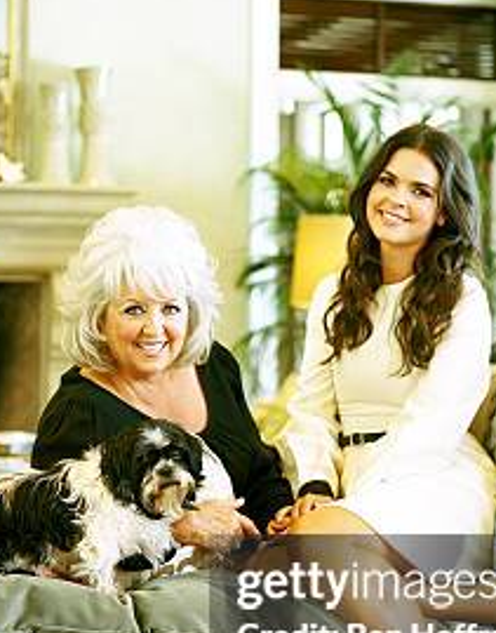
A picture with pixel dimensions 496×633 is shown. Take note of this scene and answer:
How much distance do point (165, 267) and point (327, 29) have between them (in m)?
4.08

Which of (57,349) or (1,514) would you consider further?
(57,349)

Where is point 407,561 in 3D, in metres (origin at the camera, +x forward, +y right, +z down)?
(2.39, 0.25, 0.39)

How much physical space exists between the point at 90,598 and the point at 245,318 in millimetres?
4012

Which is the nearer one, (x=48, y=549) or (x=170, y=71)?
(x=48, y=549)

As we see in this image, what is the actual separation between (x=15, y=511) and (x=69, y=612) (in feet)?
0.80

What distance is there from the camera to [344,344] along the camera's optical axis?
109 inches

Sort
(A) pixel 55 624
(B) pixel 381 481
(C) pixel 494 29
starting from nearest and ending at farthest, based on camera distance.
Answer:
(A) pixel 55 624
(B) pixel 381 481
(C) pixel 494 29

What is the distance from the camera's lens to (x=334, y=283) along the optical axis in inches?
114

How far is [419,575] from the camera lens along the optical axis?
2306 mm

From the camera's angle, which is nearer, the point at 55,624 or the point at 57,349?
the point at 55,624

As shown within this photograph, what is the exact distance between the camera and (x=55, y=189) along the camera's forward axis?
5546mm

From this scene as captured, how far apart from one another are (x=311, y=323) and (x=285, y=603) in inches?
30.7

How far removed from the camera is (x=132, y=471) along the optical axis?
2.18 meters

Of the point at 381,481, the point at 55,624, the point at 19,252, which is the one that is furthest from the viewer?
the point at 19,252

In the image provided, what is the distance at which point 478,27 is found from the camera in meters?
6.60

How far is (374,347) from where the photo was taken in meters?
2.72

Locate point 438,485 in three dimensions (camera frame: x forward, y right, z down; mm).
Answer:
(2457, 311, 276)

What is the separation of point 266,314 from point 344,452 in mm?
3382

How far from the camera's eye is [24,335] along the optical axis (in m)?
5.80

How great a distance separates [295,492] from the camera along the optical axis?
273 cm

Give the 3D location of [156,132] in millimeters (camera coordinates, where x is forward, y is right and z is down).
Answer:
(5956, -361, -721)

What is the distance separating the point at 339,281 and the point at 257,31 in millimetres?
3420
